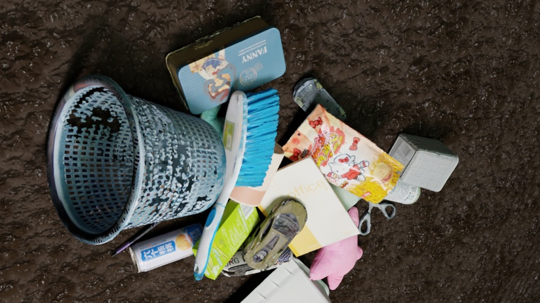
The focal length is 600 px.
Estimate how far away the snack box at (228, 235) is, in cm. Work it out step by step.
Edge pixels: (243, 204), (214, 279)
Actual span ~ 14.9 cm
Apparent span = sqrt((243 - 214)**2 + (279 - 204)**2) = 80 px
Distance from the camera = focal length * actual span / apparent span = 600 * 14.9 / 80 = 111.8 cm
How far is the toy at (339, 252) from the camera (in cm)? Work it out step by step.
Edge pixels: (358, 214), (310, 278)
Actual span ~ 17.3 cm
Apparent span = sqrt((358 - 310)**2 + (278 - 214)**2) = 80 px
Distance from the camera = focal length * actual span / apparent span = 600 * 17.3 / 80 = 129.8 cm
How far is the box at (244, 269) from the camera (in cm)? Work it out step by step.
Edge pixels: (227, 263), (290, 259)
Actual span ~ 12.6 cm
Apparent span = sqrt((290 - 227)**2 + (263 - 259)**2) = 63 px
Distance from the camera = focal length * actual span / apparent span = 600 * 12.6 / 63 = 120.0 cm
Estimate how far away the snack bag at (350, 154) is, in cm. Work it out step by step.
Edge pixels: (297, 128), (388, 192)
Actual span ~ 20.2 cm
Apparent span = sqrt((388 - 297)**2 + (192 - 128)**2) = 111 px
Distance from the camera = focal length * actual span / apparent span = 600 * 20.2 / 111 = 109.2 cm
